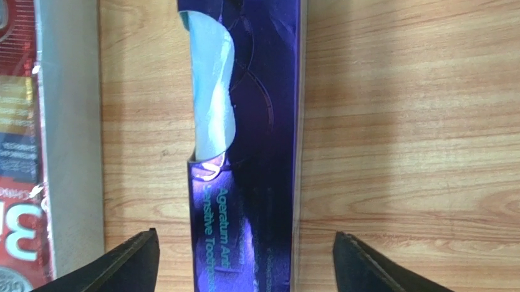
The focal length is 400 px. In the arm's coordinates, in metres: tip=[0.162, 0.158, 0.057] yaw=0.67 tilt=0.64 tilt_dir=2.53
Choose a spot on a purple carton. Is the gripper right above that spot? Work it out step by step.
Purple carton: at (245, 115)
Going straight down, the gripper lands at: (244, 244)
Gap right in the image: about 0.002 m
Gap up in the image: about 0.047 m
Image right, in the arm's axes = (cos(yaw), sin(yaw)) = (cos(0.67), sin(0.67)) = (0.784, 0.621)
Image up, in the arm's axes = (-sin(yaw), cos(yaw)) = (-0.621, 0.784)
Move = gap right * image right + gap up * image up = 0.002 * (0.784, 0.621) + 0.047 * (-0.621, 0.784) = (-0.028, 0.038) m
Target = tip + move = (0.162, 0.158) + (-0.028, 0.038) = (0.134, 0.196) m
Length of the move = sqrt((-0.028)^2 + 0.038^2) = 0.047 m
Lined up (within 0.02 m)? 0.047 >= 0.02, so no
